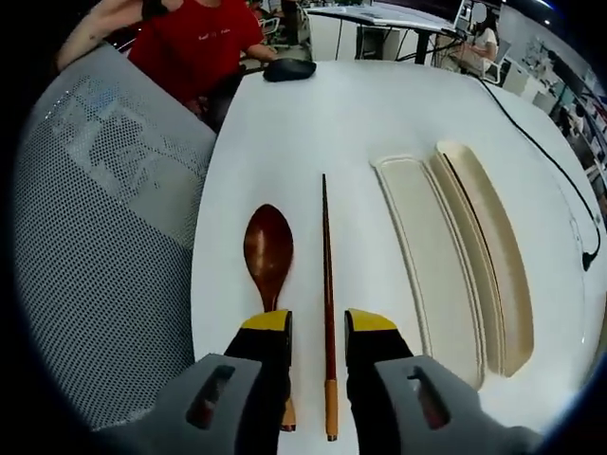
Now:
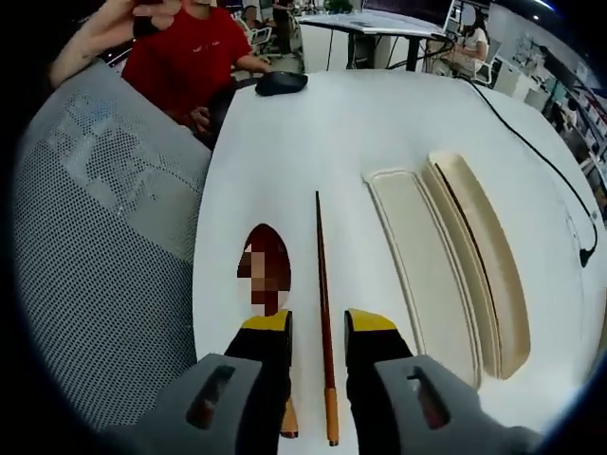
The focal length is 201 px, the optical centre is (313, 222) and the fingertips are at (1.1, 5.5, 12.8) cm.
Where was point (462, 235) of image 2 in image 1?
[470, 226]
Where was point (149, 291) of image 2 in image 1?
[147, 280]
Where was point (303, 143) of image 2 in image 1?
[309, 128]
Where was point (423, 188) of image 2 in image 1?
[431, 176]
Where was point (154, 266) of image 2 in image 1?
[153, 253]
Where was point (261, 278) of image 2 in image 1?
[263, 262]
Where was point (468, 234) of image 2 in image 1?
[476, 225]
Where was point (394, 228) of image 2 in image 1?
[402, 216]
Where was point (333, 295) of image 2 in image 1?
[338, 285]
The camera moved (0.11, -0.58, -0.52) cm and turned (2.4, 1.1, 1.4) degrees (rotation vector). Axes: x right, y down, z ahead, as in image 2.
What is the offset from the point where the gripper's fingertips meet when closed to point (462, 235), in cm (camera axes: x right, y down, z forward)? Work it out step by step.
Match in image 1: (470, 226)
Lens distortion: too large to triangulate
Depth ≈ 14.6 cm
Right of the camera ≈ 13.5 cm
Down from the camera ≈ 1.2 cm
Offset = (right, down, depth) − fingertips = (13.5, 1.2, 14.6) − (1.1, 5.5, 12.8) = (12.4, -4.3, 1.8) cm
Between the fingers? no
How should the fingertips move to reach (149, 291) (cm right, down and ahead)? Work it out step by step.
Match in image 1: (147, 280)
Lens distortion: too large to triangulate
Depth ≈ 13.5 cm
Right of the camera ≈ -15.6 cm
Down from the camera ≈ 6.6 cm
Offset = (right, down, depth) − fingertips = (-15.6, 6.6, 13.5) − (1.1, 5.5, 12.8) = (-16.7, 1.1, 0.7) cm
Between the fingers? no
